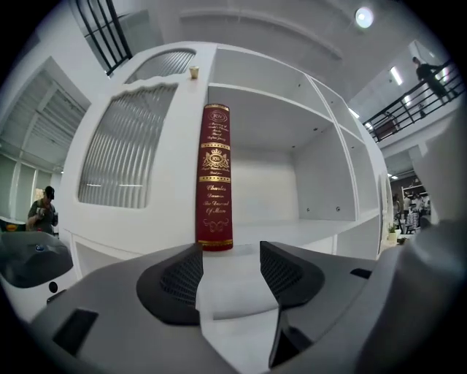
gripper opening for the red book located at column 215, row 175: 4.4 cm
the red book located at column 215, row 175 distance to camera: 14.0 cm
